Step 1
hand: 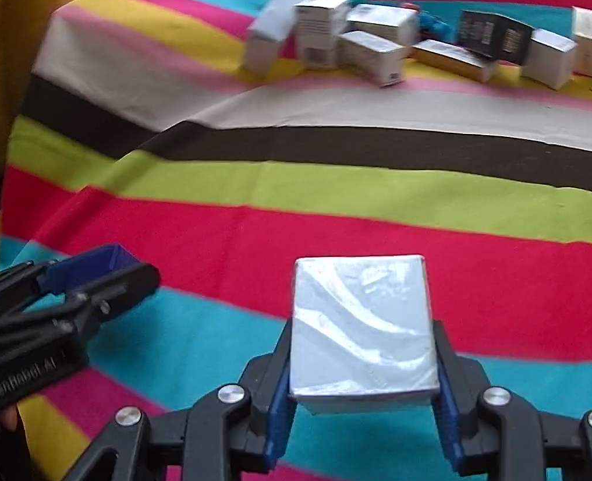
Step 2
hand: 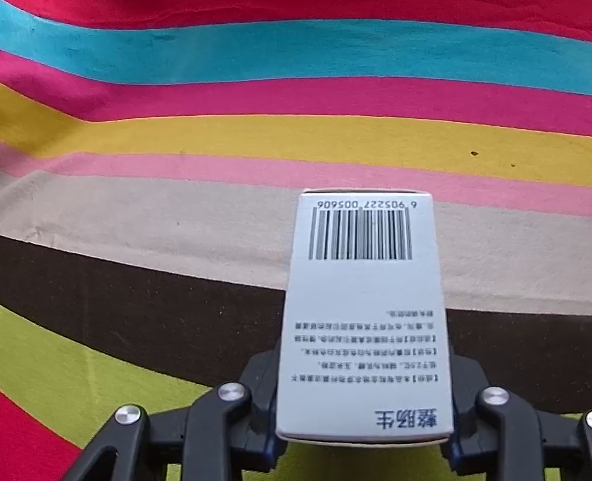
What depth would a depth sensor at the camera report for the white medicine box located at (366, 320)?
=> Roughly 8.1 centimetres.
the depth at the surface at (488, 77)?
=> Roughly 20.8 centimetres.
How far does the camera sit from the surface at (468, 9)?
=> Roughly 22.6 centimetres.
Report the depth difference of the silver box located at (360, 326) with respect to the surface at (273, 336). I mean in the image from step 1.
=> Roughly -7.6 centimetres.
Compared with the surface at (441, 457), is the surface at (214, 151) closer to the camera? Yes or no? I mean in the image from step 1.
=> No.
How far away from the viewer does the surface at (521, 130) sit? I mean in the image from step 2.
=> Roughly 18.7 centimetres.
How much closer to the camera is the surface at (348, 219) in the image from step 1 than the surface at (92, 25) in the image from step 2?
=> 8.1 centimetres.
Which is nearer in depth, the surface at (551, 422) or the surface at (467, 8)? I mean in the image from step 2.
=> The surface at (551, 422).
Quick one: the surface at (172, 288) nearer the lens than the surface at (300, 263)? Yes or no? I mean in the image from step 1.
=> No.
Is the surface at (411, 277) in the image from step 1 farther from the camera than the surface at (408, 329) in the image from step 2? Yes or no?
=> Yes.
